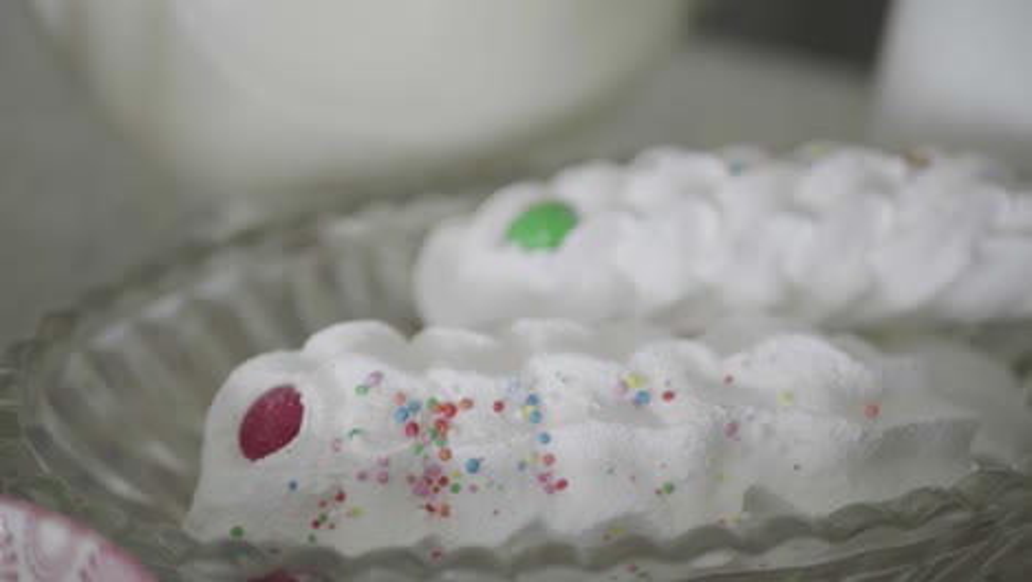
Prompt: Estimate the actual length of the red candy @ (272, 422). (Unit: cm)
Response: 1.1 cm

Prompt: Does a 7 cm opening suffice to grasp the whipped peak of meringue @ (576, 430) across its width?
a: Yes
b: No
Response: a

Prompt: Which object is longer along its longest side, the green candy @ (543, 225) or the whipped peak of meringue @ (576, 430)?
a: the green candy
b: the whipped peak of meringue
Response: b

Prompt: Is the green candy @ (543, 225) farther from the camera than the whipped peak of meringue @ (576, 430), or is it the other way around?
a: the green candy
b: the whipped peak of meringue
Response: a

